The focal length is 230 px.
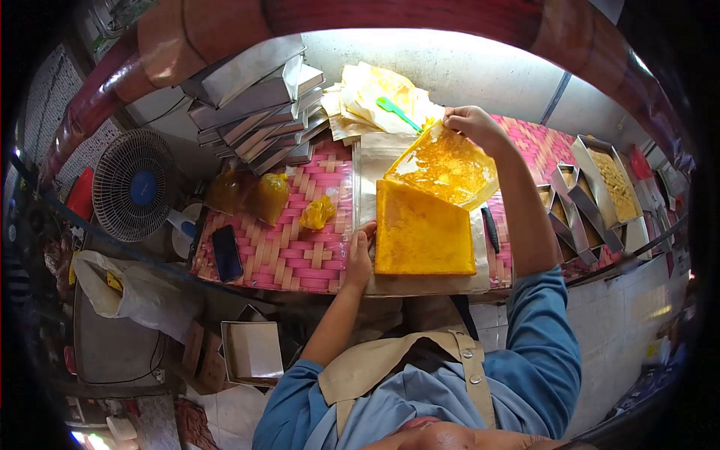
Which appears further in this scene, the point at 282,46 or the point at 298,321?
the point at 298,321

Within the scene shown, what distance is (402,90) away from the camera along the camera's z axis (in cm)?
64.7

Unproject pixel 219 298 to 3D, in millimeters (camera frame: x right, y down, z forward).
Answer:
(-755, 417, 1061)

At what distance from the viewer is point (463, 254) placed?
0.451m

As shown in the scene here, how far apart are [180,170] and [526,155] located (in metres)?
1.980

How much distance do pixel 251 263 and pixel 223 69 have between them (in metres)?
0.434

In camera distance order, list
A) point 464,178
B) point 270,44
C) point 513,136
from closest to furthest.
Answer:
1. point 270,44
2. point 464,178
3. point 513,136

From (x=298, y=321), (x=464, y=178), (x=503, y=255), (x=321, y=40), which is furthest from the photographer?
(x=298, y=321)

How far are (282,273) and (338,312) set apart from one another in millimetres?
178

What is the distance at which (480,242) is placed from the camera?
485mm

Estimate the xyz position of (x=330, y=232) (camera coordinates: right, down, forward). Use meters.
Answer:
(-0.059, 0.022, 0.536)

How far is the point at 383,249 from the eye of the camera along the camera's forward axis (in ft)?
1.555

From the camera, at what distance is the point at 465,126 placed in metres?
0.291

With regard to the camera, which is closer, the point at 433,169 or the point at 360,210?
the point at 433,169

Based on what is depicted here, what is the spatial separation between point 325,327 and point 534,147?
0.863 m

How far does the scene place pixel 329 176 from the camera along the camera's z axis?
0.601 metres

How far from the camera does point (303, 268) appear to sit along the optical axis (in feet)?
1.656

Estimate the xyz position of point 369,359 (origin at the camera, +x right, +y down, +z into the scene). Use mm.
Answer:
(21, 199, 293)

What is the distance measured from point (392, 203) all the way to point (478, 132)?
262mm

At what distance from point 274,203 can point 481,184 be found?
0.475 m

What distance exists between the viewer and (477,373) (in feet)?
0.656

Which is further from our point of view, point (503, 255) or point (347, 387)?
point (503, 255)

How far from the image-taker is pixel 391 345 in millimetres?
319
